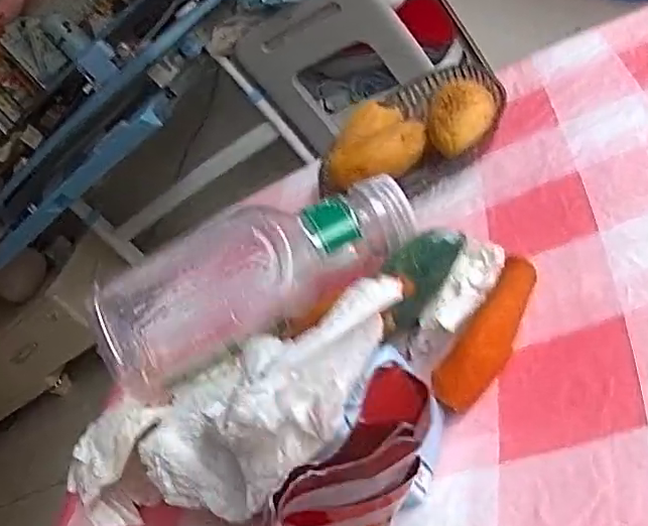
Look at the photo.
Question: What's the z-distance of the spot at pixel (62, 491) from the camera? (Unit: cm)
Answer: 137.2cm

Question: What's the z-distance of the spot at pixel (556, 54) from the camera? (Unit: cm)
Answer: 41.5cm

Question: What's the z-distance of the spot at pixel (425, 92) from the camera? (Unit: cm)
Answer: 45.1cm

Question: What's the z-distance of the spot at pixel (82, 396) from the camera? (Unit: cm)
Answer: 170.1cm

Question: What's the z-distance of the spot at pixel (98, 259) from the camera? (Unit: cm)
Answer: 167.2cm

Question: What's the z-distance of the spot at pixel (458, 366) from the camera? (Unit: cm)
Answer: 23.4cm

